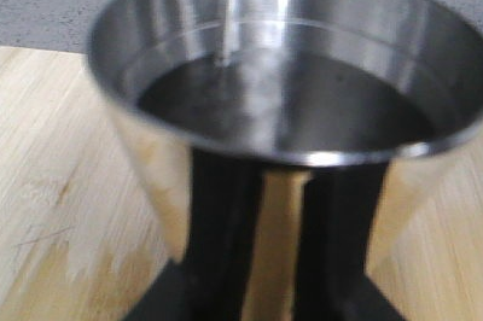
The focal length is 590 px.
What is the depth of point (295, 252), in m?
0.064
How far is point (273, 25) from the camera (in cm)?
9.2
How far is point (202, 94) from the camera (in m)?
0.089
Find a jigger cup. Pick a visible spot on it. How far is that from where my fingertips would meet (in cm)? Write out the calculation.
Where the fingertips would meet: at (260, 272), depth ≈ 11.6 cm
Jigger cup: at (274, 203), depth ≈ 5.6 cm
Ahead = object depth - fingertip depth = 5.6 - 11.6 = -6.0 cm
Right of the fingertips ≈ 0.2 cm
Down from the fingertips ≈ -2.4 cm
Total distance = √(ahead² + right² + down²) = √((-6.0)² + 0.2² + (-2.4)²) = 6.5 cm
